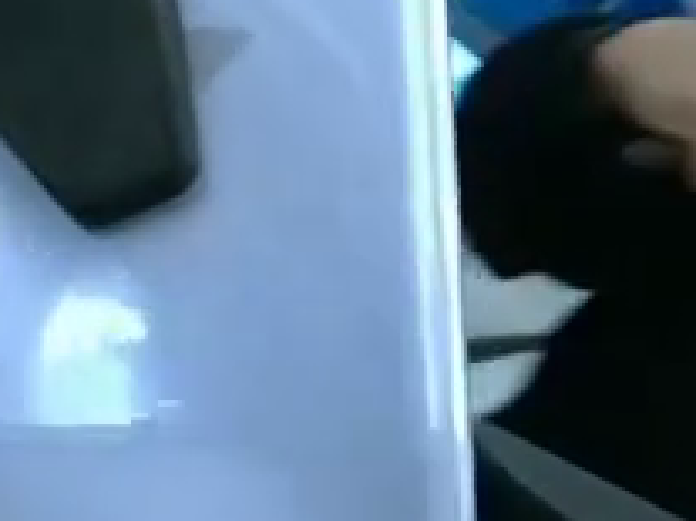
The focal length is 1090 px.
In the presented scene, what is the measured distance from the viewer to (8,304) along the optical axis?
0.089m

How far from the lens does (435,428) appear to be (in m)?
0.087

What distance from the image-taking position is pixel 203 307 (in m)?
0.089

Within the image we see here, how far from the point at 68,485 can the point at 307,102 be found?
3.7cm

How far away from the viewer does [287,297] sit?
0.089 metres

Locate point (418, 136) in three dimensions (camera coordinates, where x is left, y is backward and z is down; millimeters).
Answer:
(-5, -92, -10)

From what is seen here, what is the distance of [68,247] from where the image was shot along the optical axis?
3.55 inches

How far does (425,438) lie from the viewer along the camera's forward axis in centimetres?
8.7

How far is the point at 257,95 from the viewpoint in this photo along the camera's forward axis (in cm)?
9.3

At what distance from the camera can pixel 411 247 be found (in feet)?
0.295

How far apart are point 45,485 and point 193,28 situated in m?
0.041

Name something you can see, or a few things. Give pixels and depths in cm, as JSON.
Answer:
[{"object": "lavender charger", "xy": [196, 236], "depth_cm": 9.0}]

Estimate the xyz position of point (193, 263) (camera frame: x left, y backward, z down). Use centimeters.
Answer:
(1.3, -9.0, 0.0)

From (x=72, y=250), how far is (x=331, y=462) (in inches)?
1.08
